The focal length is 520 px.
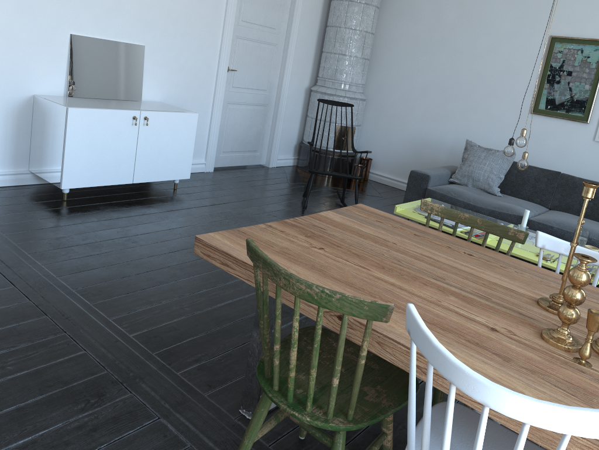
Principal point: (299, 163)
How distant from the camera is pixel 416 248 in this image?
196 cm

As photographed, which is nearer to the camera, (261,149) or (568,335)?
(568,335)

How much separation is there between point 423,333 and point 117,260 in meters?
2.43

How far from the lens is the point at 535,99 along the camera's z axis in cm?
542

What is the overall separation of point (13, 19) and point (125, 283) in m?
2.29

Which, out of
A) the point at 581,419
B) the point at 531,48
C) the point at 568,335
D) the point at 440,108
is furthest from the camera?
the point at 440,108

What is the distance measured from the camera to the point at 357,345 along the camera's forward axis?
1.72 meters

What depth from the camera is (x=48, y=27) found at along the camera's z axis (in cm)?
401

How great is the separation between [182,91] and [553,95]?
150 inches

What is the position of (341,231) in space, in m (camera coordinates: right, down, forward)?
(0.17, 0.27, 2.01)

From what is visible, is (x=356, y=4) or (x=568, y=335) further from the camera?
(x=356, y=4)

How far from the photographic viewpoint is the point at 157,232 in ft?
11.9

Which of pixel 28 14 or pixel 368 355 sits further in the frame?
pixel 28 14

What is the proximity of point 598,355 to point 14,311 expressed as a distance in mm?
2331

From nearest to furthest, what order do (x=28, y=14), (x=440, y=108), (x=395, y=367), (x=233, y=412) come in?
(x=395, y=367), (x=233, y=412), (x=28, y=14), (x=440, y=108)

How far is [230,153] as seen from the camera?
19.6 feet

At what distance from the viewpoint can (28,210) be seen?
11.9 ft

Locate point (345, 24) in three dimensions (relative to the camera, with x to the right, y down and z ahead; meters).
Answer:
(0.55, -1.67, 6.17)

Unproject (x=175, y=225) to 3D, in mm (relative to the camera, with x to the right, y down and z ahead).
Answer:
(-925, 459, 3832)

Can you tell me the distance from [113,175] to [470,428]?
11.2ft

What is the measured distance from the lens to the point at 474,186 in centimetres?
518

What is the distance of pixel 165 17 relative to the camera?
188 inches

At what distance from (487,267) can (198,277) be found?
5.75ft
